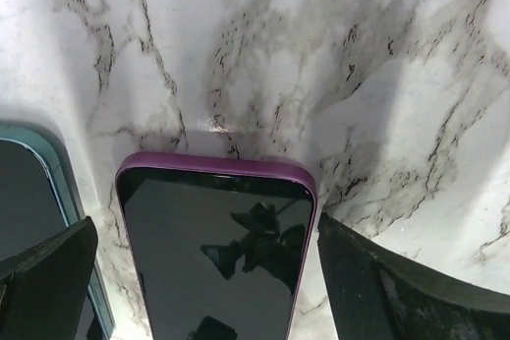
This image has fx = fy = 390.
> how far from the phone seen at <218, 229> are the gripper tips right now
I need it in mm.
6 millimeters
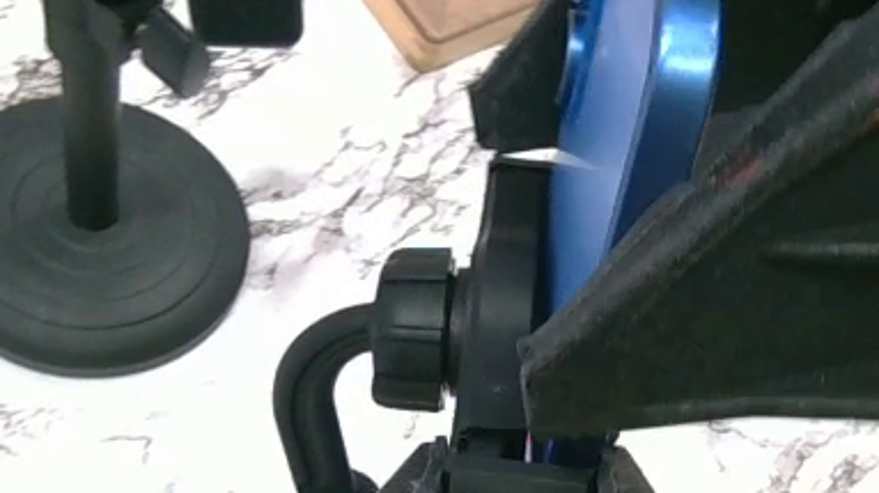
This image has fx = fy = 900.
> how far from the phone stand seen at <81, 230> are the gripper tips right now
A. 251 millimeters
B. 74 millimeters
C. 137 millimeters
A. 251 millimeters
